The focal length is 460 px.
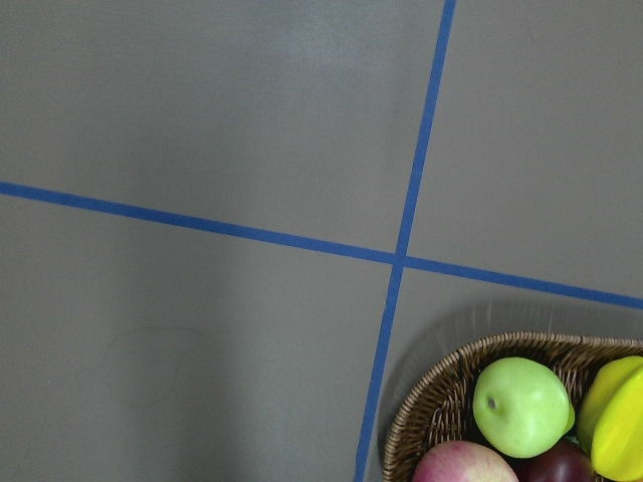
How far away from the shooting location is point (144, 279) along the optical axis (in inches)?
15.17

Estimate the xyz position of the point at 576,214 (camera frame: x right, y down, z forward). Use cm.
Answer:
(23.1, -2.3, 42.0)

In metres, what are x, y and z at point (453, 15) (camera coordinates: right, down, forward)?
(0.116, -0.196, 0.406)

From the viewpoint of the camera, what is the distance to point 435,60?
0.405 m

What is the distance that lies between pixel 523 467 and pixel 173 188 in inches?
14.44

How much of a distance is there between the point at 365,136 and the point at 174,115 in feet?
0.529

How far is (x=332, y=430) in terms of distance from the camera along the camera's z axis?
0.402m

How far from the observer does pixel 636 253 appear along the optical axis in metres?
0.427

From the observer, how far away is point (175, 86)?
15.15 inches

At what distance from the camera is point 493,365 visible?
37.8cm

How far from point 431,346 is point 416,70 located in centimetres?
24.3

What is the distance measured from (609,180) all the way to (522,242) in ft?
0.329

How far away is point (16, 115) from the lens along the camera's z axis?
373 millimetres

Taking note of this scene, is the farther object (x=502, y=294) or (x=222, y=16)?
(x=502, y=294)

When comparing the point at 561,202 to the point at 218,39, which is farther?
the point at 561,202

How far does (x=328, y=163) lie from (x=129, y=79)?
17.8 cm

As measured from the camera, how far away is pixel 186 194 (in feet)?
1.270

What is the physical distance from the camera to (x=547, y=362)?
15.98 inches

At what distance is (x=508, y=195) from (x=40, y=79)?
407 millimetres

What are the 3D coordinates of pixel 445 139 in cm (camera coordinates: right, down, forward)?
(10.9, -8.8, 40.7)

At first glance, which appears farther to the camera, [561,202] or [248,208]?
[561,202]
